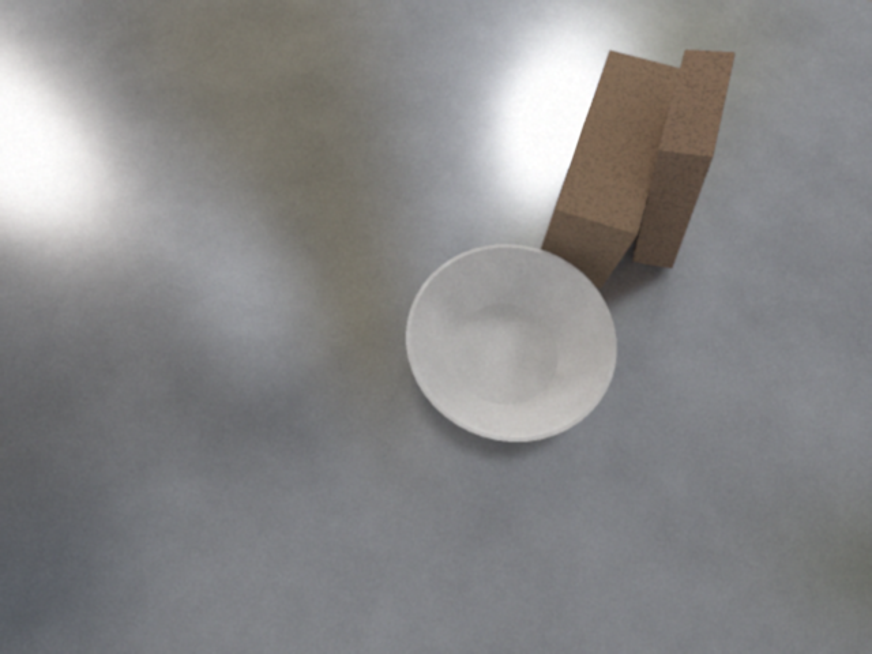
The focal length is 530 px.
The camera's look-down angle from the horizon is 68°.
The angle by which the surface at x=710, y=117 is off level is 13°.
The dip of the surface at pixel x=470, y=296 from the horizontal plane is 41°.
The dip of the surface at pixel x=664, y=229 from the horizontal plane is 90°.
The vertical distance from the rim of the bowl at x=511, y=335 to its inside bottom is 2.7 centimetres.
